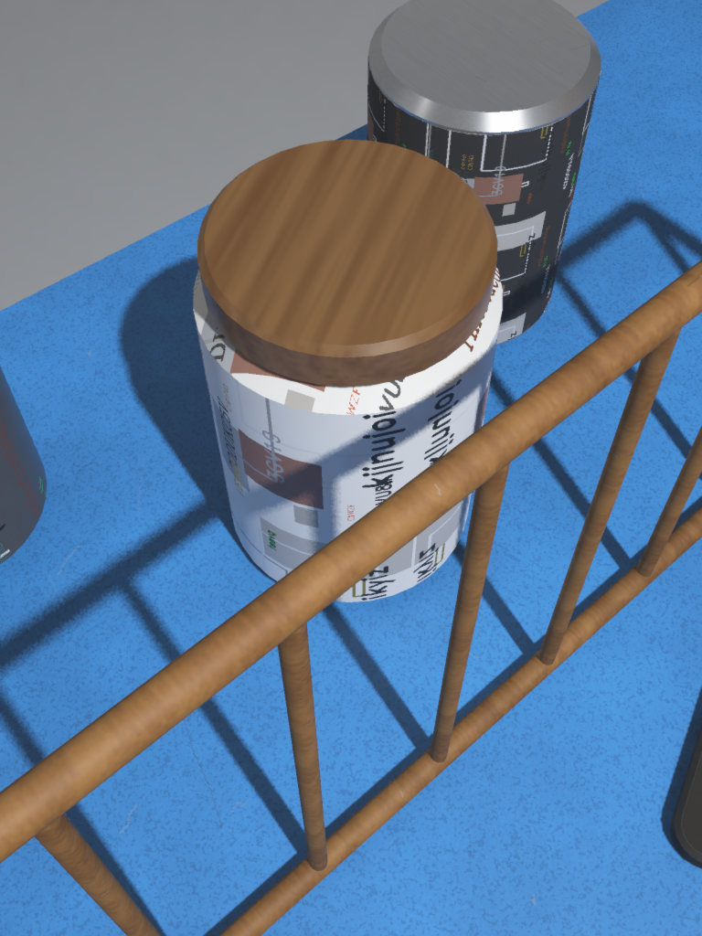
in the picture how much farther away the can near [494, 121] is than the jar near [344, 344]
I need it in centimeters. 7.4 centimetres behind.
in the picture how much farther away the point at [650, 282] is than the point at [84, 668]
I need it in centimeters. 9.0 centimetres behind.
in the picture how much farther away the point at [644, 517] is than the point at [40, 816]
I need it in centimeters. 22.6 centimetres behind.
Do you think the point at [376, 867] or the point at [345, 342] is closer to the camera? The point at [345, 342] is closest.
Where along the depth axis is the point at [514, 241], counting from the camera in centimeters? About 36.5 centimetres.
